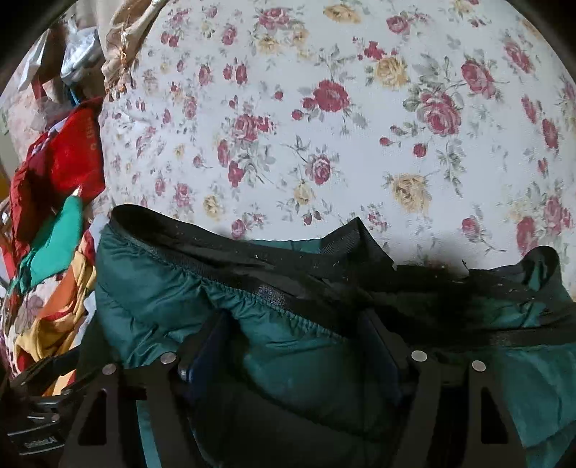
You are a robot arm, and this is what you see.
The range from the camera to the surface at x=363, y=255 is 5 inches.
From the viewpoint of this photo, the surface at x=259, y=350 is 4 inches away.
The surface at x=316, y=262 lies at roughly 5 inches from the camera.
The depth of the surface at x=212, y=72 minus the depth of the surface at x=459, y=263 comes out to 2 inches.
From where the picture was taken, the surface at x=462, y=245 is about 4 inches away.
